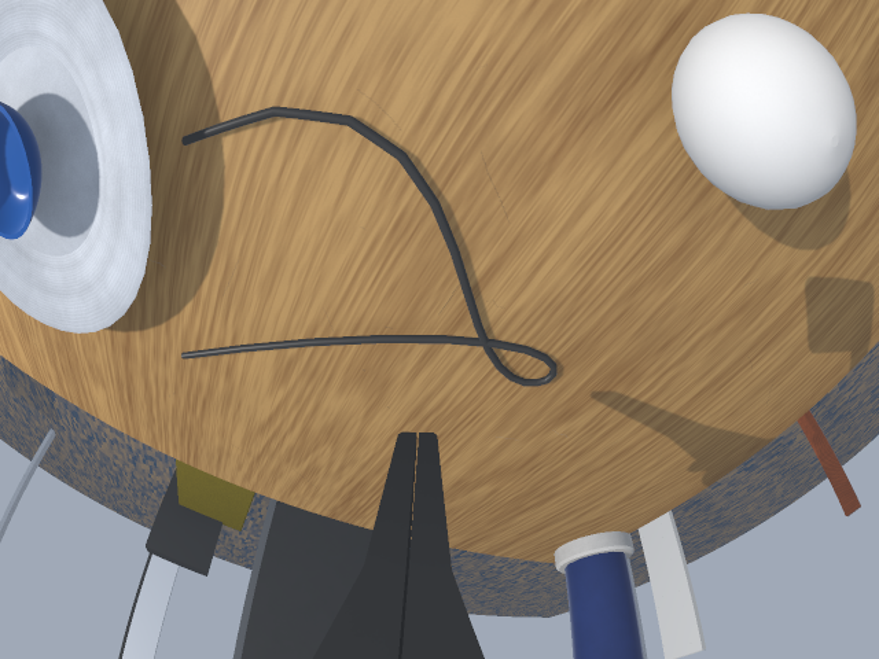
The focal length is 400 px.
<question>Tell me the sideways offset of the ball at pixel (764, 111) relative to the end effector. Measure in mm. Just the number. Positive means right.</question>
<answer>90</answer>
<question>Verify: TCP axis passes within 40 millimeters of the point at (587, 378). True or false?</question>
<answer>false</answer>
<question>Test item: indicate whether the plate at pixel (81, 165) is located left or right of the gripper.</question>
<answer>left</answer>
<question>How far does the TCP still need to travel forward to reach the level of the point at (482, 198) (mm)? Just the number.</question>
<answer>66</answer>
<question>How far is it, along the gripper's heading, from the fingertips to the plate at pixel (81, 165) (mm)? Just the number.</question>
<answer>62</answer>
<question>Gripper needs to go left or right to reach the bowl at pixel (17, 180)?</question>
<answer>left</answer>
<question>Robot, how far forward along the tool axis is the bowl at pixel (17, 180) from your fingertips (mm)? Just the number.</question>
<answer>58</answer>
